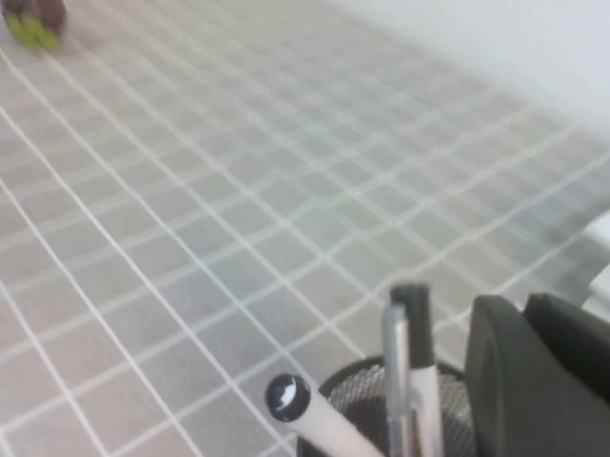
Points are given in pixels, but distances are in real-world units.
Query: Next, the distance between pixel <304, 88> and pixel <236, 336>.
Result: 14 inches
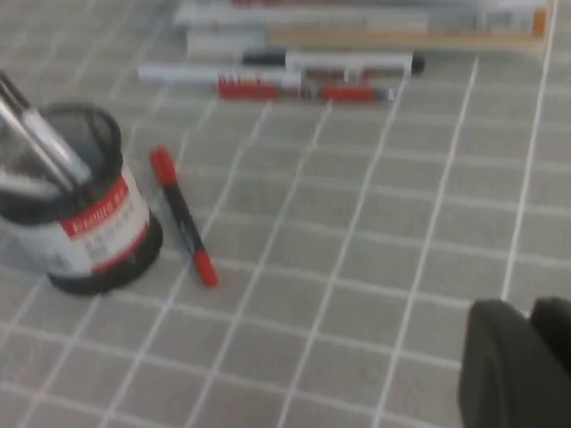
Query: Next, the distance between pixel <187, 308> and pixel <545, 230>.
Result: 9 inches
